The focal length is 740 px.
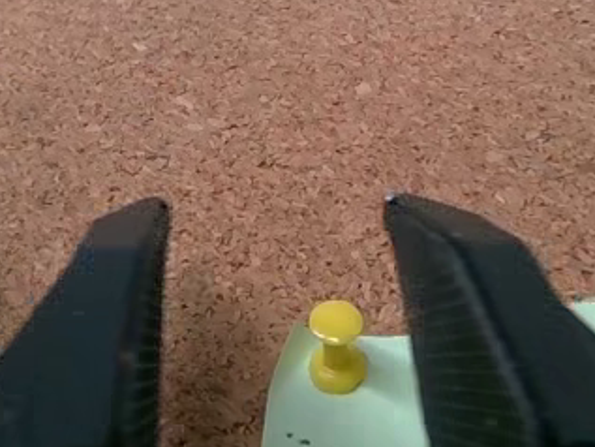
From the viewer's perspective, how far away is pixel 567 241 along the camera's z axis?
0.117 metres

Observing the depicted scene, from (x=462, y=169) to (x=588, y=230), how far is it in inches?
0.85

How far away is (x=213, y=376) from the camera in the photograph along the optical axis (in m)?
0.105

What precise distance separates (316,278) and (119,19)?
3.60 inches

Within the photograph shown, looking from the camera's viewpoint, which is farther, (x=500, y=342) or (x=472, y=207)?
(x=472, y=207)

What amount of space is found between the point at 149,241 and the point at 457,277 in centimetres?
3.3

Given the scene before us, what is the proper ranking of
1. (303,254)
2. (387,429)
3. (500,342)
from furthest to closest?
(303,254)
(387,429)
(500,342)

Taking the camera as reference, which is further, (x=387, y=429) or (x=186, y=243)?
(x=186, y=243)

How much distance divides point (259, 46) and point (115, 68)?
0.105ft

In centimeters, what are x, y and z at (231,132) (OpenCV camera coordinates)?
(-1.3, -1.7, 13.9)

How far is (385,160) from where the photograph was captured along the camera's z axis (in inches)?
5.18

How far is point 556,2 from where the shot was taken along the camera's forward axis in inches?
6.35

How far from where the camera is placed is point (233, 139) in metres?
0.138

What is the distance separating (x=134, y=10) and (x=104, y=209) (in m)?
0.067

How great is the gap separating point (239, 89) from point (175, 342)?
0.197ft

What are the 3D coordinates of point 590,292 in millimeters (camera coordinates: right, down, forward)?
(41, 9, 111)

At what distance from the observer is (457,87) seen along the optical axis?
0.144 metres

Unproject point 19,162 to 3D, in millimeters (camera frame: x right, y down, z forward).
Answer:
(-54, -12, 138)

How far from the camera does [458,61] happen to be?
150 mm

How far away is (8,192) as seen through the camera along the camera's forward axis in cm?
13.2

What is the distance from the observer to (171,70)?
15.5 cm

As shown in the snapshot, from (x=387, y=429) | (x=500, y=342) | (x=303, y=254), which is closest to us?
(x=500, y=342)

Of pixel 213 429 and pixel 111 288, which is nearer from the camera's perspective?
pixel 111 288
